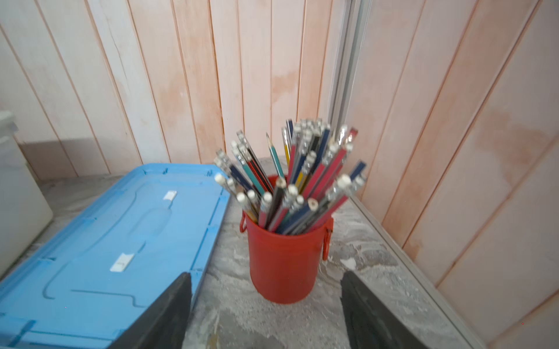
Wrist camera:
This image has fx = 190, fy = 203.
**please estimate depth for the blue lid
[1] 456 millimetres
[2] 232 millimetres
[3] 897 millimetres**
2

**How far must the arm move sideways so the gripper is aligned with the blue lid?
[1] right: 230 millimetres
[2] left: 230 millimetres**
2

